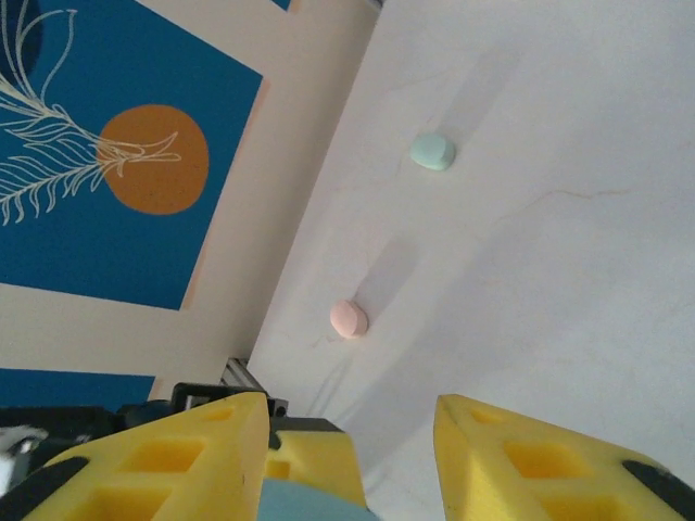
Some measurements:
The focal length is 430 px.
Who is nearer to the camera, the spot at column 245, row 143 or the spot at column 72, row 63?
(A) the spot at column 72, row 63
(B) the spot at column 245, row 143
A
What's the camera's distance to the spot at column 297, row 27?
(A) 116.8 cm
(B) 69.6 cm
B
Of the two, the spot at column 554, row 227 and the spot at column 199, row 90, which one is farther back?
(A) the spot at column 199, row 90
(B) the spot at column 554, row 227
A
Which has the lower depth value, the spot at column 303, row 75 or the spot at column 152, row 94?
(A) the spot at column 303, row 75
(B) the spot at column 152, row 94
B
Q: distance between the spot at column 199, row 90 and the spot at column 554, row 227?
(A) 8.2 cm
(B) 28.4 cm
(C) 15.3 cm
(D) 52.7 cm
D
